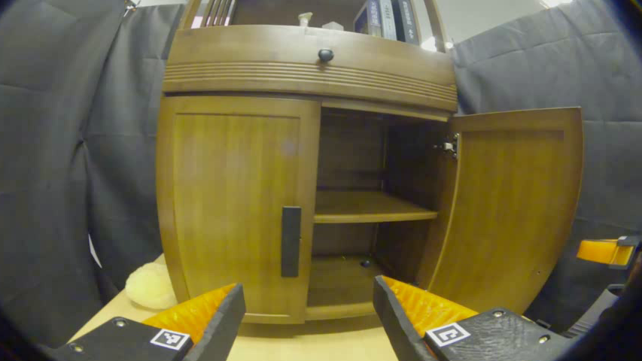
[request] Find the distance between the spot at column 472, row 84 and the camera. Report lengths in centimeters. Round it.
[reply] 108 centimetres.
[request] Find which of the spot at column 355, row 8 and the spot at column 169, row 32 lies farther from the camera.
[reply] The spot at column 169, row 32.
[request] What is the depth value of the spot at column 117, row 162? Report lengths in centimeters. Round it.
[reply] 79 centimetres.
